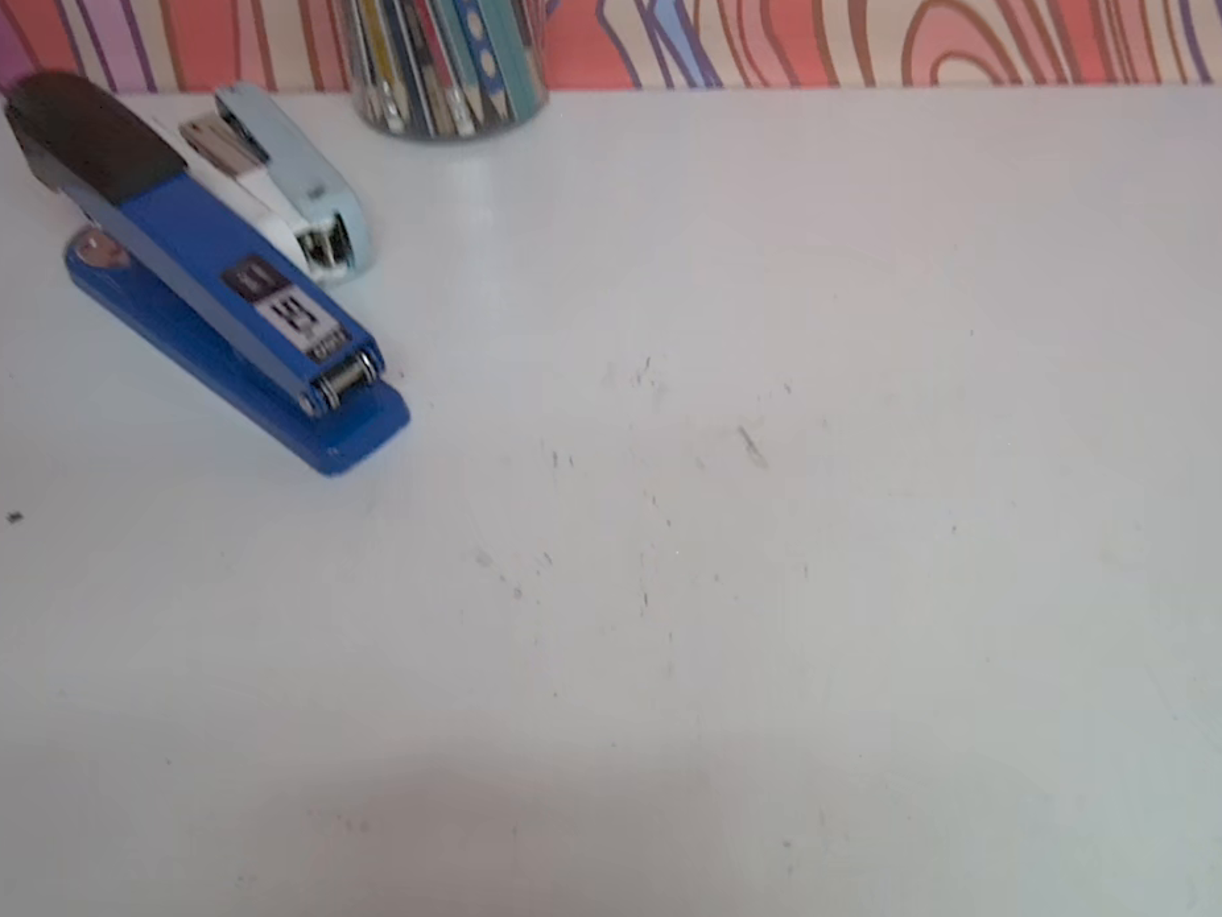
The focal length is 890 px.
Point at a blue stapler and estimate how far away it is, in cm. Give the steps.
Location: (166, 257)
Edges: (7, 104), (372, 449)
Size in pixels = √((372 - 7)² + (449 - 104)²) = 502 px
Actual size ≈ 14.8 cm
Depth = focal length × actual size / size in pixels = 890 × 14.8 / 502 = 26.2 cm
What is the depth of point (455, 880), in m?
0.19
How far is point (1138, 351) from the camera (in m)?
0.29
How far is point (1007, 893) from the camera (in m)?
0.19
